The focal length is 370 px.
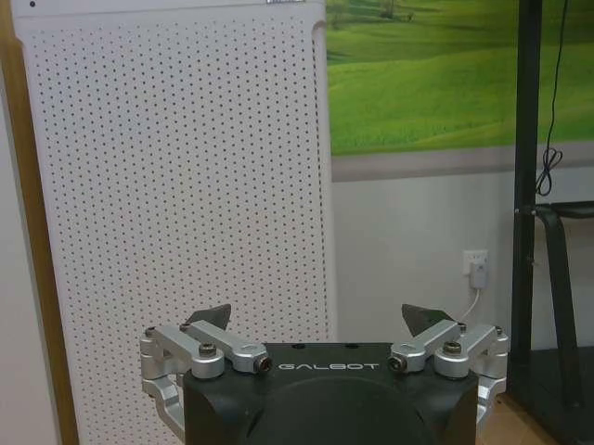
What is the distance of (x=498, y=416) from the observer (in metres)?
1.028

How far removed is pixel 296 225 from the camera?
2.256ft

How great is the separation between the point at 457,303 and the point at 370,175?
1.757 feet

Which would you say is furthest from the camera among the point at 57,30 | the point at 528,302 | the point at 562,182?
the point at 562,182

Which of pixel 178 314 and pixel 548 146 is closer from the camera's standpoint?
pixel 178 314

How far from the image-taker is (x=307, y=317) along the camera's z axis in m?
0.712

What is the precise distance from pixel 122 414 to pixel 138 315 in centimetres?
21.8

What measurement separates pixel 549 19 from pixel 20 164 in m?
1.481

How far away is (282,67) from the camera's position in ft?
2.127

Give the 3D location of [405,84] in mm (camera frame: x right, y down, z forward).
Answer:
(333, -449, 1153)

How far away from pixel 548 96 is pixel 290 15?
3.153ft

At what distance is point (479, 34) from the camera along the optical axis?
3.712 feet

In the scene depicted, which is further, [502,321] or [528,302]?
[502,321]

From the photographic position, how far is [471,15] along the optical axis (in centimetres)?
112.4

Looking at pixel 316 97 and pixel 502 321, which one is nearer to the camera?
pixel 316 97

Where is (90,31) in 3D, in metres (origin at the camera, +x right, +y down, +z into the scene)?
(-0.368, -0.344, 0.636)

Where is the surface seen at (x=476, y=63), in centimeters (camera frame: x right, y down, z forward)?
(55.7, -51.4, 114.3)

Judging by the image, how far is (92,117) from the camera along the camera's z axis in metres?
0.656

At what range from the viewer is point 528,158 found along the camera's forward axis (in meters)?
1.049

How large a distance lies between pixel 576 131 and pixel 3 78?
153.5 centimetres

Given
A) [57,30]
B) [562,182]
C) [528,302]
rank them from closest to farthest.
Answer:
[57,30]
[528,302]
[562,182]

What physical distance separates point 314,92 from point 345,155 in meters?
0.540

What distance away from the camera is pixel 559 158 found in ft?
3.816
